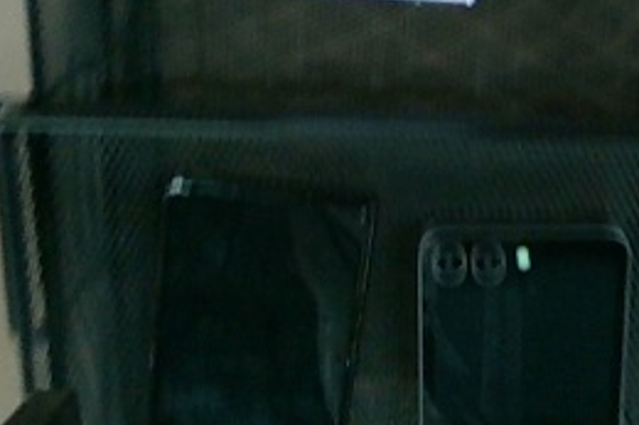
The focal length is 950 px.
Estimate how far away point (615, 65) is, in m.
0.448
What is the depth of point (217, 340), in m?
0.326
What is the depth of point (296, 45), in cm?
44.3
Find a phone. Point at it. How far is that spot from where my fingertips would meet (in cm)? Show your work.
Where the fingertips would meet: at (371, 421), depth: about 16.4 cm
Phone: at (266, 266), depth: about 32.0 cm
Forward = object depth - fingertip depth = 32.0 - 16.4 = 15.6 cm
Right of the fingertips: about -4.5 cm
Down from the fingertips: about 0.5 cm
Distance = sqrt(forward^2 + right^2 + down^2) = sqrt(15.6^2 + (-4.5)^2 + 0.5^2) = 16.2 cm
